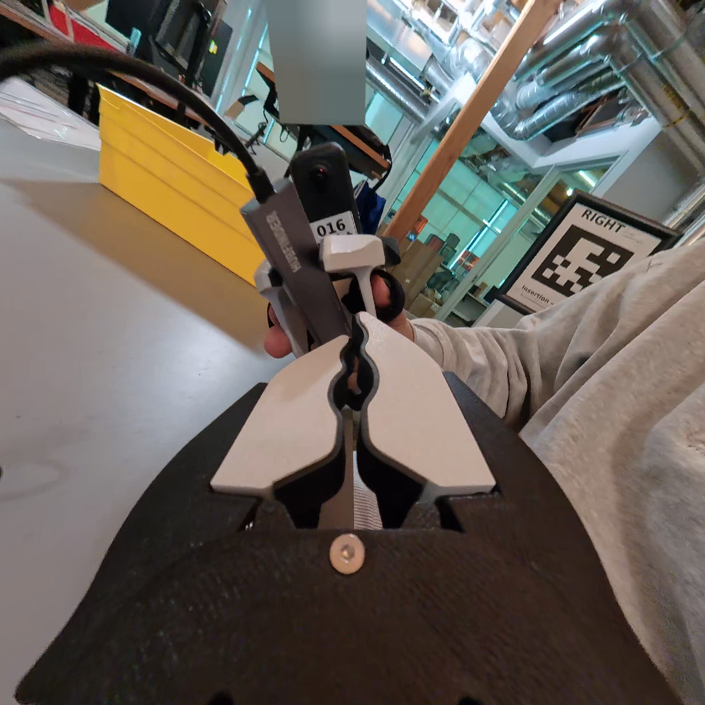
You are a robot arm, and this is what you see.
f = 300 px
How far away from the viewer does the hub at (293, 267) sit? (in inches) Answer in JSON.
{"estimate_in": 4.5}
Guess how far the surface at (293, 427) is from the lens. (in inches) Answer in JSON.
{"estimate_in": 3.1}
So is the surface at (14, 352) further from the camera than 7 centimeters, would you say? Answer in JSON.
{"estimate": true}
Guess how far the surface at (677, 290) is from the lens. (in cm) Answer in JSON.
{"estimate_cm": 28.2}
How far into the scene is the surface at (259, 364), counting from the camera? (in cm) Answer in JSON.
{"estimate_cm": 26.6}
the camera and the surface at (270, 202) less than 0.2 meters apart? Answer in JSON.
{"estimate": true}
